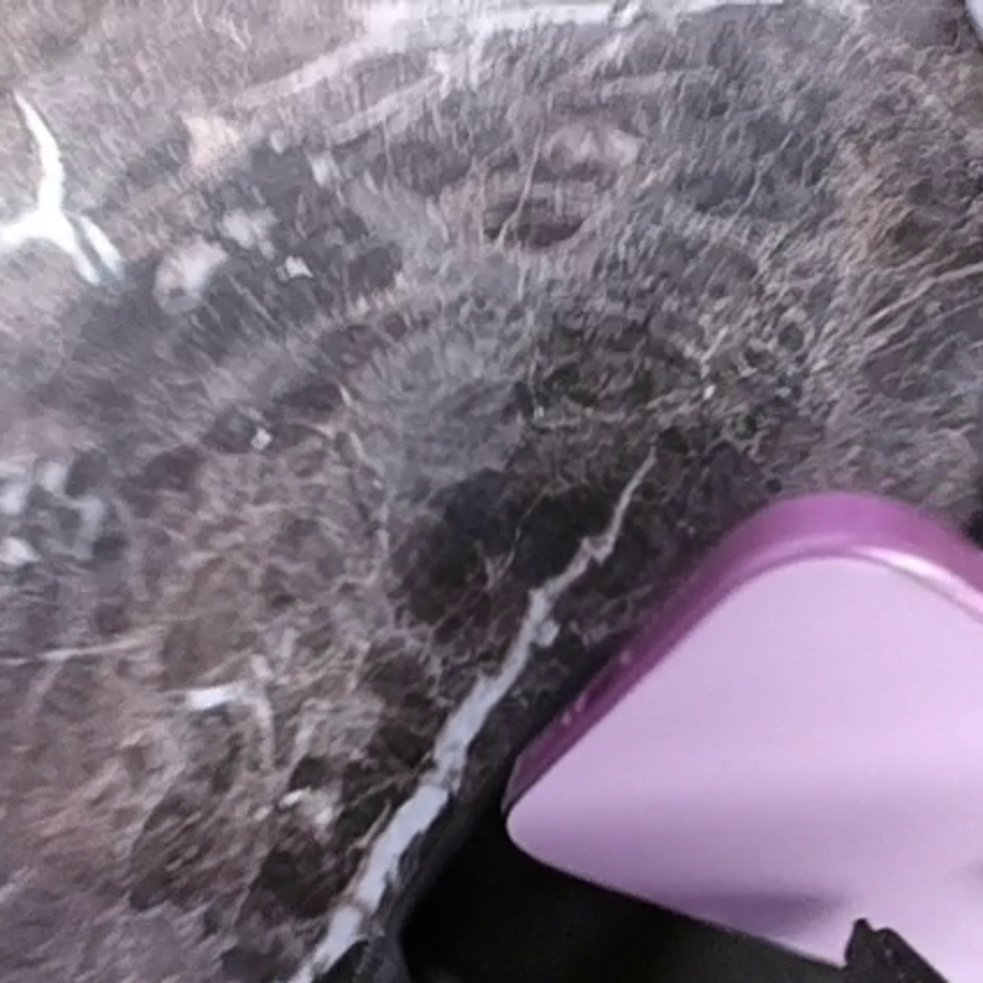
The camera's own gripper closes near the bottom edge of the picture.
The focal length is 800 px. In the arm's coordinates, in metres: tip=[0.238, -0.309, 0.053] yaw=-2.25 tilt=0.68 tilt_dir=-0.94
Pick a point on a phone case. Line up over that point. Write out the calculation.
Phone case: at (861, 722)
Spot straight below the gripper: (587, 927)
Gap right in the picture ≈ 0.018 m
Gap up in the picture ≈ 0.032 m
Picture right, in the arm's axes = (cos(yaw), sin(yaw)) = (cos(-2.25), sin(-2.25)) = (-0.628, -0.778)
Picture up, in the arm's axes = (-sin(yaw), cos(yaw)) = (0.778, -0.628)
Move = gap right * picture right + gap up * picture up = 0.018 * (-0.628, -0.778) + 0.032 * (0.778, -0.628) = (0.014, -0.034) m
Goal = tip + move = (0.238, -0.309) + (0.014, -0.034) = (0.252, -0.343) m
Distance to move = sqrt(0.014^2 + (-0.034)^2) = 0.037 m
Already lined up (within 0.02 m)? 0.037 >= 0.02, so no
